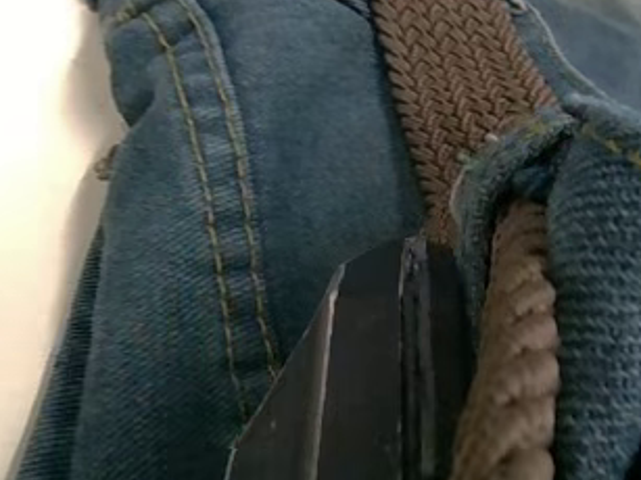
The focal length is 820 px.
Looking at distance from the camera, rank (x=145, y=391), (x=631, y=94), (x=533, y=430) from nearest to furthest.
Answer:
(x=533, y=430), (x=145, y=391), (x=631, y=94)

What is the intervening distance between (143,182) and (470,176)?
6.3 centimetres

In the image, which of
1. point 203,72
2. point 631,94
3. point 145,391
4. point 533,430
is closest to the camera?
point 533,430

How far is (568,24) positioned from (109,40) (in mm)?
196

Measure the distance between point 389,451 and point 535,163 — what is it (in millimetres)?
29

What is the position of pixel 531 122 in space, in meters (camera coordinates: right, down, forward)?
(0.019, -0.011, 0.073)

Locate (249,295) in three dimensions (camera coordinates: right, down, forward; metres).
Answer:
(-0.009, 0.007, 0.111)

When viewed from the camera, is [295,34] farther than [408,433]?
Yes

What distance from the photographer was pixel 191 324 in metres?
0.108

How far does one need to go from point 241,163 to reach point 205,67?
2.3cm

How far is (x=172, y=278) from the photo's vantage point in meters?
0.112

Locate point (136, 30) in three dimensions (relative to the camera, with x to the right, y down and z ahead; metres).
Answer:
(-0.033, -0.039, 0.155)

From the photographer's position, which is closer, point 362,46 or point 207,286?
point 207,286

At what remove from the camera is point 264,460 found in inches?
2.46

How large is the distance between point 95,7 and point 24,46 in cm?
2.4

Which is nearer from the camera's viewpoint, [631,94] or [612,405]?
[612,405]

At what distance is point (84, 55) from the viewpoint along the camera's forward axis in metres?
0.188

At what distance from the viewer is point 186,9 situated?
0.148 metres

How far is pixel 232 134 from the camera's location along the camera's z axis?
5.06 inches

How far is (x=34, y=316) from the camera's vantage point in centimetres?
14.0

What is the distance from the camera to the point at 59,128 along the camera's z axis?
171 millimetres

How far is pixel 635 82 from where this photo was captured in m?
0.295

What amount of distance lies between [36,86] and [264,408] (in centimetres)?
13.0
